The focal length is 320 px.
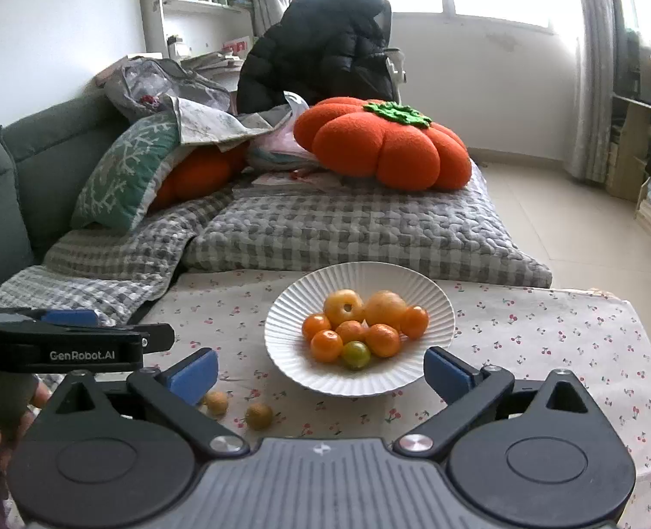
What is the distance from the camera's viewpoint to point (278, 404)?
318 mm

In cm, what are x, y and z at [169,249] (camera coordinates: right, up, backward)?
(-27.5, 2.8, -51.9)

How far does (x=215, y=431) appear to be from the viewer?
0.059 meters

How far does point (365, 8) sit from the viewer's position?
3.413 ft

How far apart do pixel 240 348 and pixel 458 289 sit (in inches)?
12.14

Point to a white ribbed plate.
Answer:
(293, 302)

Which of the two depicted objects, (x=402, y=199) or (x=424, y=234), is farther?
(x=402, y=199)

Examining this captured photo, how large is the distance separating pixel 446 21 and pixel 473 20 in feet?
0.661

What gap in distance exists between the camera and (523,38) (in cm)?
148.0

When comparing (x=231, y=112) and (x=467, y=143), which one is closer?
(x=231, y=112)

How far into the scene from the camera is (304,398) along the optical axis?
0.320 meters

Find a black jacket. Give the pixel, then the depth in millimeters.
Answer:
(323, 47), 1072 millimeters

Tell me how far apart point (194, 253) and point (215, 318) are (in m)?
0.155

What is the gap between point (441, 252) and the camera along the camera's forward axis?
0.451 metres

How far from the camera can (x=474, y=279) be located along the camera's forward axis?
44.0 cm

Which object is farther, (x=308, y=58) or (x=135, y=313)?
(x=308, y=58)

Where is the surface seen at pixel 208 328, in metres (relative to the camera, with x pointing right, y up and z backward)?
(-0.167, -0.091, -0.430)

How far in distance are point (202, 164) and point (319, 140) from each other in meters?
0.296

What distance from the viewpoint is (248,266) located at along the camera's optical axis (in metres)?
0.532
